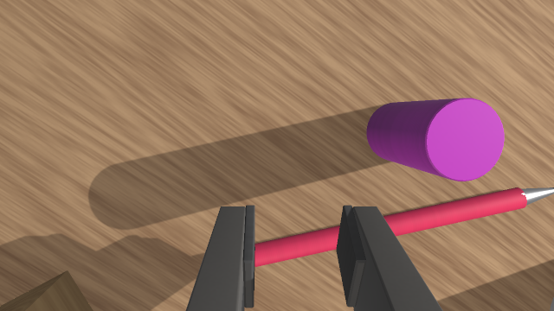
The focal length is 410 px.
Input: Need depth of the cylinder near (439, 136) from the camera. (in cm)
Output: 9.6
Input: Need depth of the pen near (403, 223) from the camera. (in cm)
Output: 13.5
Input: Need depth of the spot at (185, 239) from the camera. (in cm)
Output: 13.5
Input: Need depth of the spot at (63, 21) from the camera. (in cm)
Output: 12.4
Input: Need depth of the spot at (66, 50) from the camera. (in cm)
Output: 12.5
